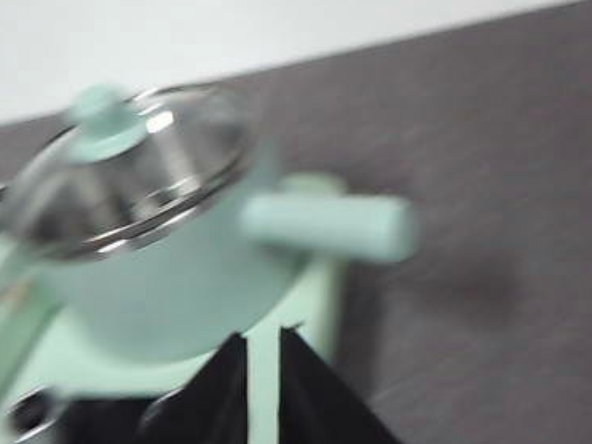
Q: The lid: left or right of the hand?
A: left
B: right
A: A
Q: Would the lid remain out ahead of the end effector after it moves 0.4 m forward?
A: Yes
B: No
A: B
